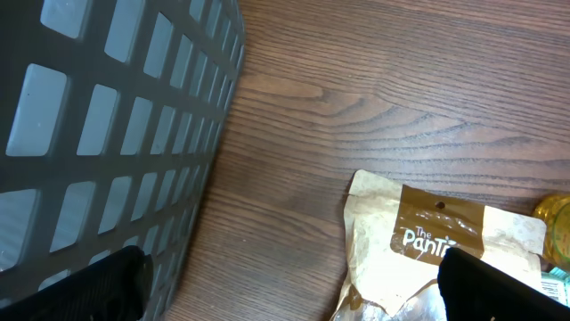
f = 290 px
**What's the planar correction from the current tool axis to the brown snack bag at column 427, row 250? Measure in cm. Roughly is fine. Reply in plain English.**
The alignment correction needed for the brown snack bag at column 427, row 250 in the end effector's frame is 12 cm right and 9 cm down.

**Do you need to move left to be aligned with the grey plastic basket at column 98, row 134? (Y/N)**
Y

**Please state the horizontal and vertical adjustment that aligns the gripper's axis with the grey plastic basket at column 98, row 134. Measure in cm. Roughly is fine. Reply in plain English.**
It's 8 cm left and 3 cm up in the gripper's frame.

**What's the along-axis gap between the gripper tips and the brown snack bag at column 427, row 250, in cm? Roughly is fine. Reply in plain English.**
The brown snack bag at column 427, row 250 is 11 cm ahead.

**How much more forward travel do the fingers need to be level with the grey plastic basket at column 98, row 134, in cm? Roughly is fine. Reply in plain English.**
4 cm in the pointing direction.

